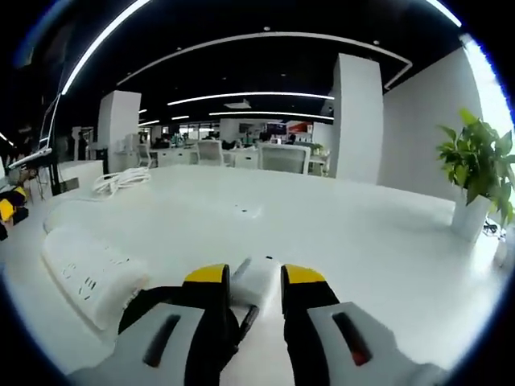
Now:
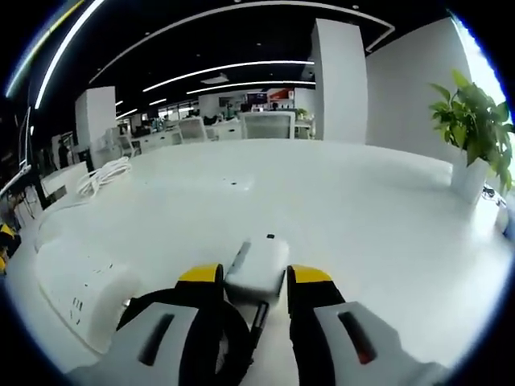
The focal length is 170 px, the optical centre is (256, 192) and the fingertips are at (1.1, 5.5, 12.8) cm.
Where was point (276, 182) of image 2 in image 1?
[283, 213]
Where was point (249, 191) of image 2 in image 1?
[256, 219]
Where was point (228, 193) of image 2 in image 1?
[237, 217]
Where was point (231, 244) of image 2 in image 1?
[233, 259]
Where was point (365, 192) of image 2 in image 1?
[365, 230]
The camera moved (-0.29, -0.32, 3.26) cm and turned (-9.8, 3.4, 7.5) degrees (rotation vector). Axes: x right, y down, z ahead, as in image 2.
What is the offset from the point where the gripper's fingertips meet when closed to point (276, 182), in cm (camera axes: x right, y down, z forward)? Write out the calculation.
In image 1: (283, 213)
Lens distortion: small
With the camera's turn undone = (283, 213) rotated by (9.8, -3.4, -7.5) degrees = (273, 181)
Parallax in x = 273 - 276 = -3 px, too small to triangulate
Estimated depth ~ 33.0 cm
Right of the camera = (x - centre x) * depth / focal length = (276 - 256) * 33.0 / 170 = 3.9 cm
Down from the camera = (y - centre y) * depth / focal length = (182 - 192) * 33.0 / 170 = -1.9 cm
Offset = (right, down, depth) - fingertips = (3.9, -1.9, 33.0) - (1.1, 5.5, 12.8) = (2.8, -7.4, 20.2) cm
Is that point where the fingertips would close? no
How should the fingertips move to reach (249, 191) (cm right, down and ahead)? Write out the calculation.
In image 1: (256, 219)
Lens distortion: small
With the camera's turn undone = (256, 219) rotated by (9.8, -3.4, -7.5) degrees = (248, 190)
Parallax in x = 248 - 249 = -1 px, too small to triangulate
Estimated depth ~ 29.4 cm
Right of the camera = (x - centre x) * depth / focal length = (249 - 256) * 29.4 / 170 = -1.2 cm
Down from the camera = (y - centre y) * depth / focal length = (191 - 192) * 29.4 / 170 = -0.2 cm
Offset = (right, down, depth) - fingertips = (-1.2, -0.2, 29.4) - (1.1, 5.5, 12.8) = (-2.3, -5.7, 16.6) cm
Is that point where the fingertips would close? no
